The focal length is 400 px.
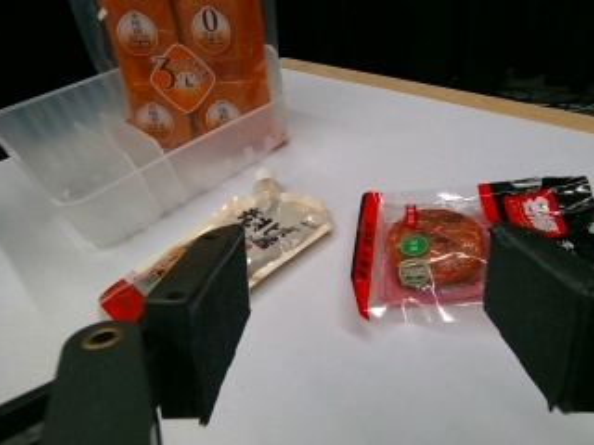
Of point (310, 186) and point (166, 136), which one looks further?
point (166, 136)

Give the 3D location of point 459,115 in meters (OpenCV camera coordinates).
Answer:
(0.168, -0.110, 0.402)

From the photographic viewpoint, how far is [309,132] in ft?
1.429

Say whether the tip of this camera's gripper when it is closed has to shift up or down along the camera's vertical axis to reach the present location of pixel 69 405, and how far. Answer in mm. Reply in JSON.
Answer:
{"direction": "down", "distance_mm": 17}

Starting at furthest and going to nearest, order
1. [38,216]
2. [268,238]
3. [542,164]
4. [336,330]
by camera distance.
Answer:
[38,216], [542,164], [268,238], [336,330]

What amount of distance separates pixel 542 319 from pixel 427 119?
373 millimetres

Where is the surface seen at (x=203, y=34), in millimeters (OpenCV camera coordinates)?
(-84, -171, 373)

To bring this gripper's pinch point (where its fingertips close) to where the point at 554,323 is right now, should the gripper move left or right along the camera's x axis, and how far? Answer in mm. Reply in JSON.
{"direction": "right", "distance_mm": 27}

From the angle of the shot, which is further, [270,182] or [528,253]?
[270,182]

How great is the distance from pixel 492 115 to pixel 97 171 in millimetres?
409

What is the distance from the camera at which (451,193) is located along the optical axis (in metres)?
0.283

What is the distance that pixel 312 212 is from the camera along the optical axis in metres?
0.310

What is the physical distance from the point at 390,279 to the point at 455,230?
0.052 m

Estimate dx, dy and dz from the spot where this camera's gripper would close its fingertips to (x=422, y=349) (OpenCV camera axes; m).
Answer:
(0.048, 0.062, 0.101)

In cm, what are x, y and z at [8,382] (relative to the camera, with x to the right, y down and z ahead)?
(-17.1, 9.6, 25.5)

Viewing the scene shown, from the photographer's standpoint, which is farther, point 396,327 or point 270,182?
point 270,182

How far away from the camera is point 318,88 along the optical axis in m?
0.533

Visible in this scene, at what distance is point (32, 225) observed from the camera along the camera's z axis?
1.302 ft

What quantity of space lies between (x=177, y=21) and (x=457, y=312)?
340 mm

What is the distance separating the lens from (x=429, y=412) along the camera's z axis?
0.609ft

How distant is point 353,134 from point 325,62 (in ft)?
4.181

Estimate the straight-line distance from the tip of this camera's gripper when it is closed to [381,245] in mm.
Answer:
152

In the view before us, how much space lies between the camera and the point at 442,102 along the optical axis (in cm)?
43.1

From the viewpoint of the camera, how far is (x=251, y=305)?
26.2 centimetres

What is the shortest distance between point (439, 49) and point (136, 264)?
5.217 ft

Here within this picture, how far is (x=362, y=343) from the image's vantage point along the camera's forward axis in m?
0.222

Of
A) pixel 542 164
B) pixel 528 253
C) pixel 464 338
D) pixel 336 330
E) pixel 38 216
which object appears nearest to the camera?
pixel 528 253
